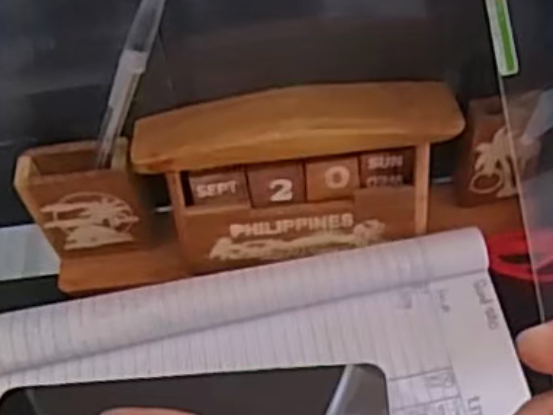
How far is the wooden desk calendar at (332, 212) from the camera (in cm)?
40.2
